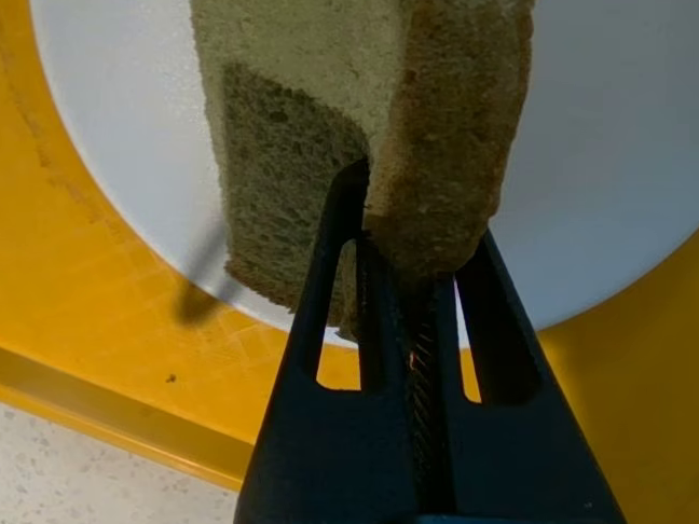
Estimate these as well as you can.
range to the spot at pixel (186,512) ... 0.267 meters
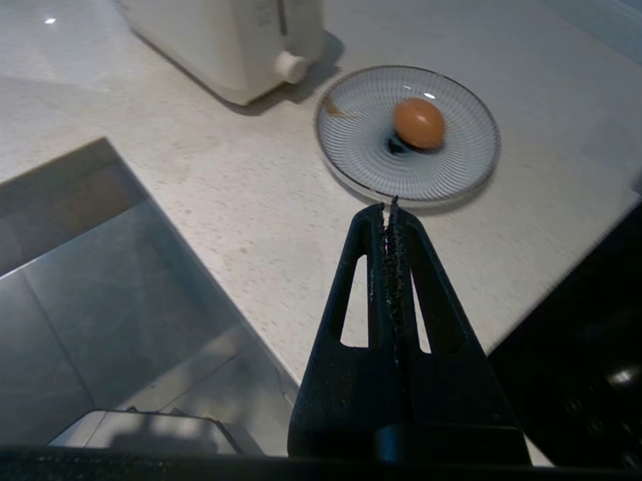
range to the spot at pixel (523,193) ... 0.410 meters
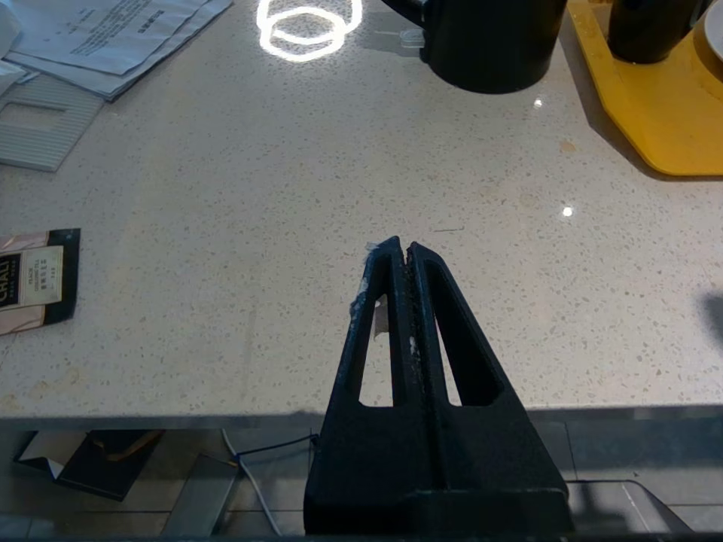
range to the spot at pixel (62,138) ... 0.466 meters
